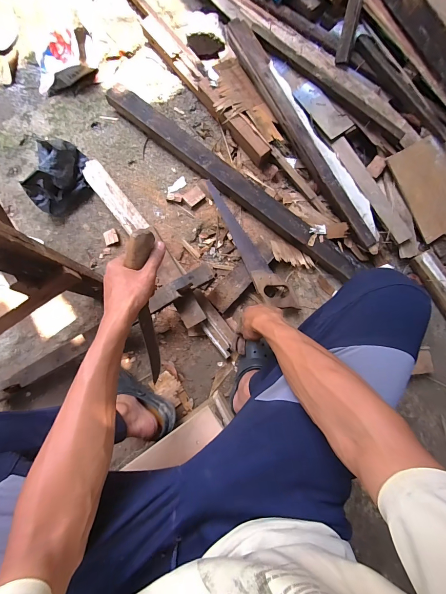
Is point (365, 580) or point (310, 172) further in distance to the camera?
point (310, 172)

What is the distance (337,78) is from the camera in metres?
0.812

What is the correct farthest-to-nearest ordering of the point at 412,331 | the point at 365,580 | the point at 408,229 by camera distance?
the point at 408,229
the point at 412,331
the point at 365,580

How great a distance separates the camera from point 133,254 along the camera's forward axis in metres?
0.411

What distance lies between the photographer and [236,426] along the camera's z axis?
410 mm

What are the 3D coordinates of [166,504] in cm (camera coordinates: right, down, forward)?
(-7.0, 25.9, 36.1)

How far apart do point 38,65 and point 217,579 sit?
1287mm

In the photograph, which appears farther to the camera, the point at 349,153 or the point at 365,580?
the point at 349,153

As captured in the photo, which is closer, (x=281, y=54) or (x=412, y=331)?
(x=412, y=331)

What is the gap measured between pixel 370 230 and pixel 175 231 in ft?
1.767

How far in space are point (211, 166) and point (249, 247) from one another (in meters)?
0.248

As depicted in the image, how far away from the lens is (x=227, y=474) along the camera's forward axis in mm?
385

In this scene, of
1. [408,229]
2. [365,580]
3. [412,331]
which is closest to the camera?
[365,580]

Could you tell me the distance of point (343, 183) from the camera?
77.8cm

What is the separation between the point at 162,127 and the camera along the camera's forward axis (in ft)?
2.649

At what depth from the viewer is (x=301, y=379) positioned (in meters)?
0.365

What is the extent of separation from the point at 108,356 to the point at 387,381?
0.357 meters

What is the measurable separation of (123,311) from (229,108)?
2.337ft

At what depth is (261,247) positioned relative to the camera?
2.604 ft

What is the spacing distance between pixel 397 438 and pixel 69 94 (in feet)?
3.774

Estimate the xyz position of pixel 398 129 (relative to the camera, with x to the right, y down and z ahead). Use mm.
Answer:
(473, -451, 777)

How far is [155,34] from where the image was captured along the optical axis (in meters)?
0.869

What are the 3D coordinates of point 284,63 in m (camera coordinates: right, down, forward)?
(0.175, -0.670, 0.825)
